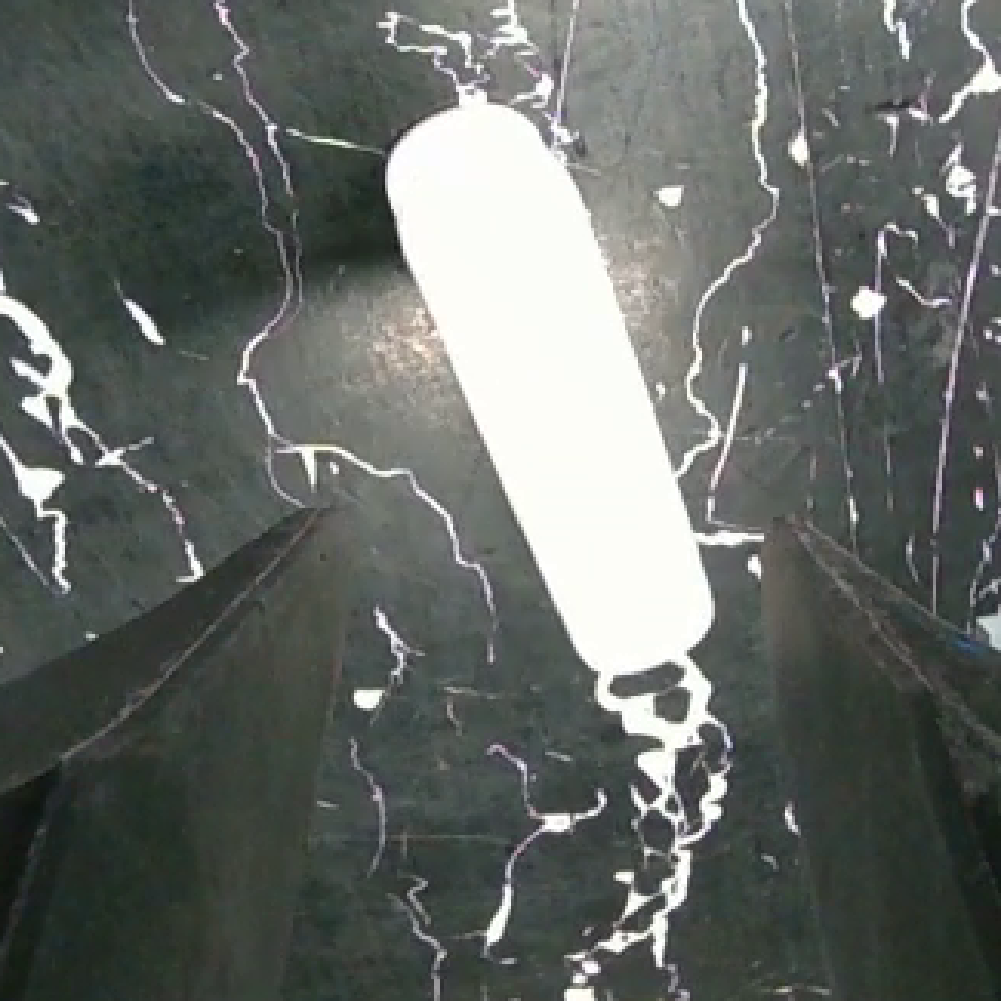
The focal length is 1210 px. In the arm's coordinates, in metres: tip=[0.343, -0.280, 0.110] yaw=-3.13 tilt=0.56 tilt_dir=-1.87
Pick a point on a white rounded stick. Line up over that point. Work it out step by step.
White rounded stick: at (503, 257)
Spot straight below the gripper: (496, 408)
Gap right in the picture ≈ 0.000 m
Gap up in the picture ≈ 0.025 m
Picture right, in the arm's axes = (cos(yaw), sin(yaw)) = (cos(-3.13), sin(-3.13)) = (-1.000, -0.012)
Picture up, in the arm's axes = (-sin(yaw), cos(yaw)) = (0.012, -1.000)
Move = gap right × picture right + gap up × picture up = 0.000 × (-1.000, -0.012) + 0.025 × (0.012, -1.000) = (0.000, -0.025) m
New position = tip + move = (0.343, -0.280) + (0.000, -0.025) = (0.343, -0.305) m
Length of the move = √(0.000² + (-0.025)²) = 0.025 m
Already lined up (within 0.02 m)? 0.025 ≥ 0.02, so no
